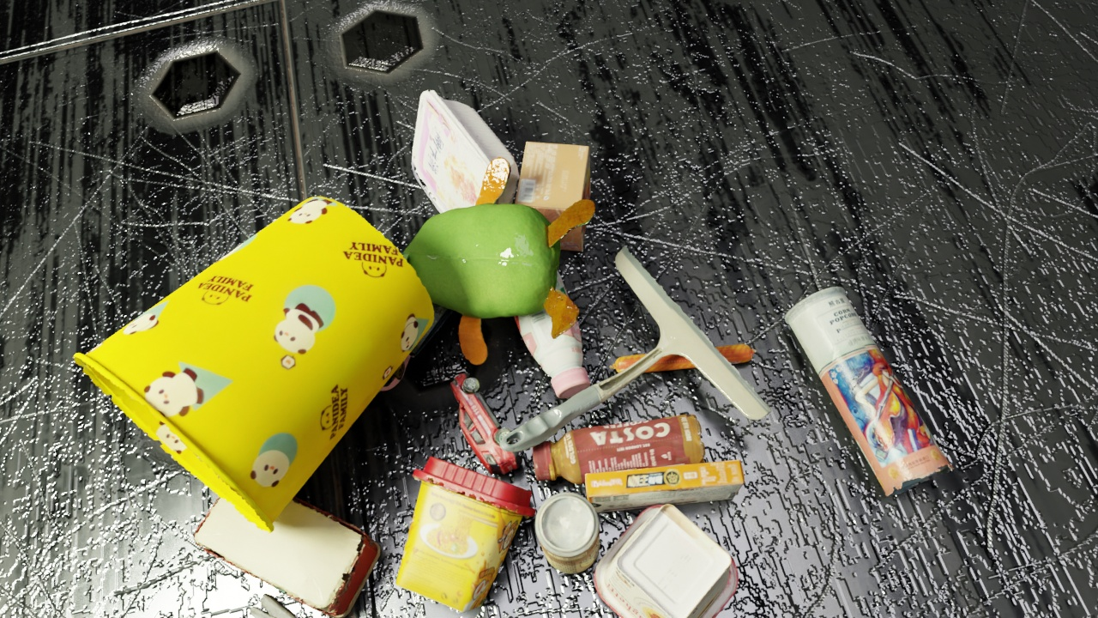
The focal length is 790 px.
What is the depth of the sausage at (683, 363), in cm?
88.1
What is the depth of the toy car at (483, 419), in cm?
84.9
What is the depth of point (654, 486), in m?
0.780
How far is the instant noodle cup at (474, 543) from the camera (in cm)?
77.6
